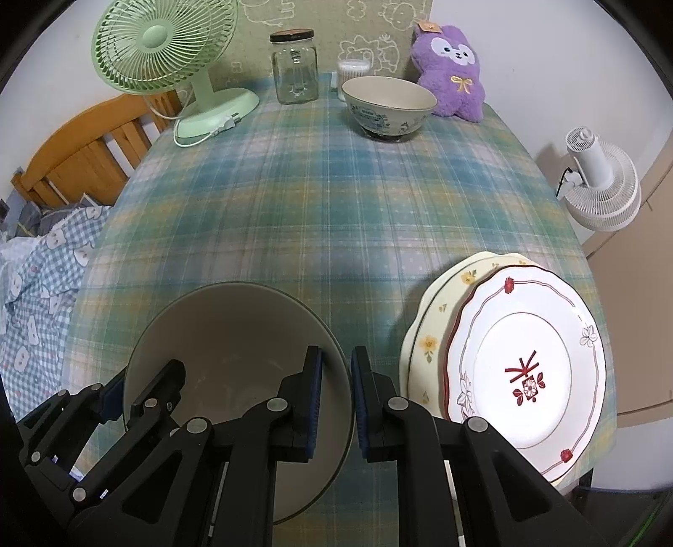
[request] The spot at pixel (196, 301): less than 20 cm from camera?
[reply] Yes
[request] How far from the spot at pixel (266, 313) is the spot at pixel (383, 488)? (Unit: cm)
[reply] 15.9 cm
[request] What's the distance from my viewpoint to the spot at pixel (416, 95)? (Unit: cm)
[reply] 28.2 cm
